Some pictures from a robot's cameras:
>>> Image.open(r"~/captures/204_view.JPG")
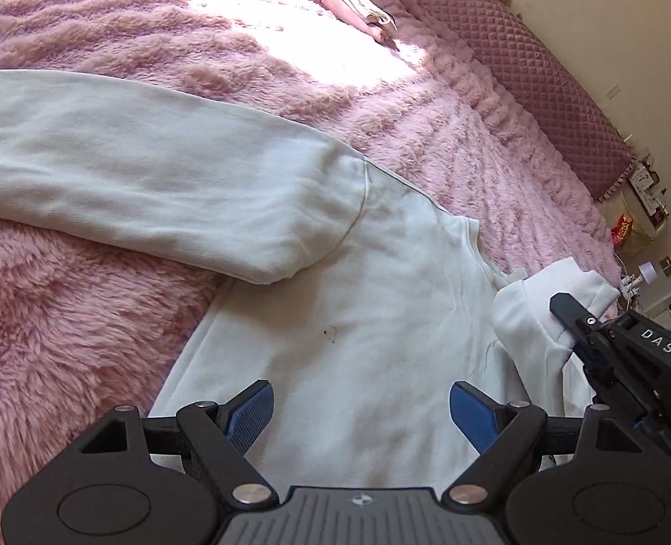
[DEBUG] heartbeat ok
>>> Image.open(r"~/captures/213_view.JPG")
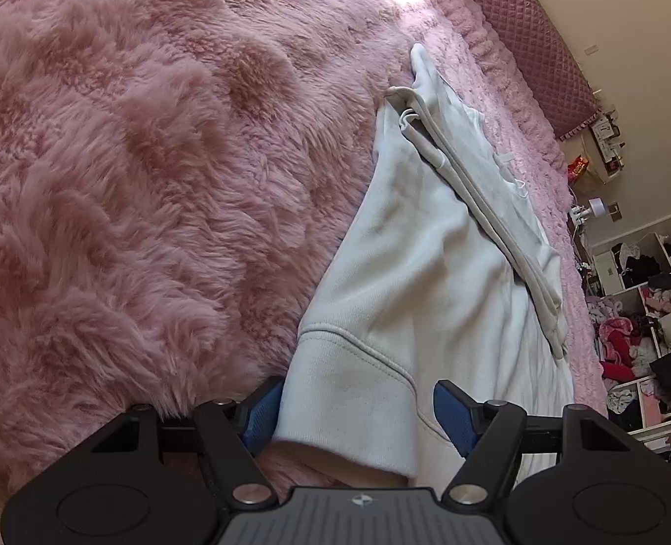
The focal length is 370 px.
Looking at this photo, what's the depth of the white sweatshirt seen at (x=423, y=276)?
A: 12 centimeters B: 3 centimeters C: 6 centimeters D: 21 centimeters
D

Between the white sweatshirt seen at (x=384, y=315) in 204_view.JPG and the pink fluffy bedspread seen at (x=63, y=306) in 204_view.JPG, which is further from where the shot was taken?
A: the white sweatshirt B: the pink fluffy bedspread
A

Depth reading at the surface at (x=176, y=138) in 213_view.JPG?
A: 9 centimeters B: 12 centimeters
B

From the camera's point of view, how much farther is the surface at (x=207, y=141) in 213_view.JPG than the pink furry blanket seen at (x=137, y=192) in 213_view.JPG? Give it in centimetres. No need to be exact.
3 centimeters

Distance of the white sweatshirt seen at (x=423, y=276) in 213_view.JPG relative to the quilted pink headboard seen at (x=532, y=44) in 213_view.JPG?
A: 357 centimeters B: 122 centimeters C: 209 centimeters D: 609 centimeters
C

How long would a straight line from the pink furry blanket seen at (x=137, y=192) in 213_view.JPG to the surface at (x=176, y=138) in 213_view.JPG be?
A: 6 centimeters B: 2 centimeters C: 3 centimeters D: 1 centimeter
C

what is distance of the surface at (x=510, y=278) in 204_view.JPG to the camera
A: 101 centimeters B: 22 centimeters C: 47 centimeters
C

